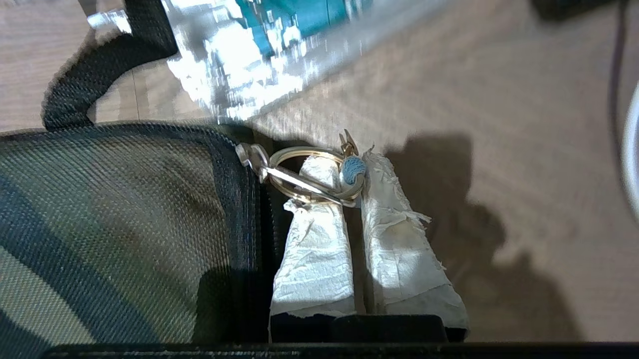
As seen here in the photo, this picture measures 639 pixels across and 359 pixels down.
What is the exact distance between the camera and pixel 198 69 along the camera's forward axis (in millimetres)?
255

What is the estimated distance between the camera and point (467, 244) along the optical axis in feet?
0.878

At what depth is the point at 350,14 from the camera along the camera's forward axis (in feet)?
0.805

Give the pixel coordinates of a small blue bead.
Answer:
(352,169)

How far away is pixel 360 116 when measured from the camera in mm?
268

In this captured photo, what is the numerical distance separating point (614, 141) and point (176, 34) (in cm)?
35.9

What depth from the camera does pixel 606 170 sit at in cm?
25.9

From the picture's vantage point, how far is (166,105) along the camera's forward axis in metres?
0.264

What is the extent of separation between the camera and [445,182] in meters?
0.266

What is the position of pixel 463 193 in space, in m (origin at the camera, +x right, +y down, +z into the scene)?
(0.117, 0.010, 0.266)

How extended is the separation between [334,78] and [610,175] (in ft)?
0.784

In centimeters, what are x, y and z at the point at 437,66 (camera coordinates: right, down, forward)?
(9.5, -9.5, 26.3)

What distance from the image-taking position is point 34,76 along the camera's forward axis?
282 millimetres

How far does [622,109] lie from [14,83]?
0.516m
